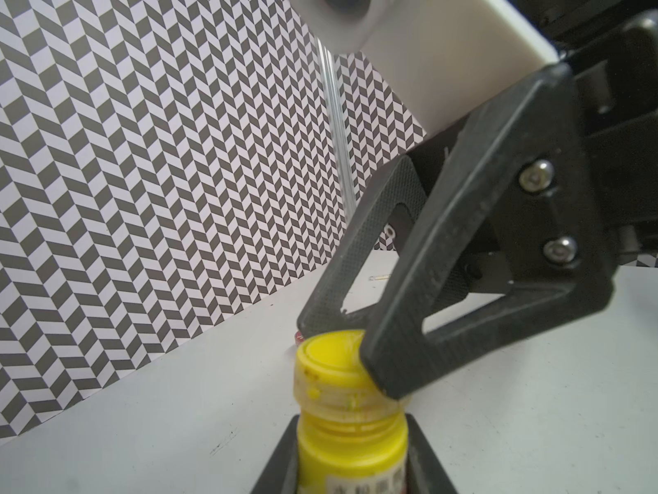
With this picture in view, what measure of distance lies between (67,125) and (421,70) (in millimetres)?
527

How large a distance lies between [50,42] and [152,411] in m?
0.486

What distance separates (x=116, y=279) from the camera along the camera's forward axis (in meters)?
0.473

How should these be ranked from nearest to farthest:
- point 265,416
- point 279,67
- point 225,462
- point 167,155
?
1. point 225,462
2. point 265,416
3. point 167,155
4. point 279,67

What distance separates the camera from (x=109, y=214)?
0.463m

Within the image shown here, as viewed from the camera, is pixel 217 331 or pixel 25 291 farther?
pixel 217 331

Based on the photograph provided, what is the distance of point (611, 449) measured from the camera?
0.682 ft

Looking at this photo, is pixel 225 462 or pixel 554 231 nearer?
pixel 554 231

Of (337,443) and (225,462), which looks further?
(225,462)

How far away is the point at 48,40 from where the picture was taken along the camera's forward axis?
40.7 cm

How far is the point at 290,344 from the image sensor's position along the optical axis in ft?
1.464

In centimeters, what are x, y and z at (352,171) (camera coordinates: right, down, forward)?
(7.7, -21.1, 85.5)

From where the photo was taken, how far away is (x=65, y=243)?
0.426 meters

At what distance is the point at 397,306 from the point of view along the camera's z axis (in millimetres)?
64

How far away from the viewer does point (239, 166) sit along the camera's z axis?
2.053ft

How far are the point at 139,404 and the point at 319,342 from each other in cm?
44.3

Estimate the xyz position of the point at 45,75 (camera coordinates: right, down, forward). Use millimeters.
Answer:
(-382, -215, 406)

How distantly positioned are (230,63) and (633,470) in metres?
0.783

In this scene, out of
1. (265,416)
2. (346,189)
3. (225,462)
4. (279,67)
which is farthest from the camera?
(346,189)

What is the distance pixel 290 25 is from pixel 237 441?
800 millimetres

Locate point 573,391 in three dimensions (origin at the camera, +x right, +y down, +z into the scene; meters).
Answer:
(0.252, 0.139, 0.264)

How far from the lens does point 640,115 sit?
2.77 inches

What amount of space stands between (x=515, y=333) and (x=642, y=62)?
0.231 ft
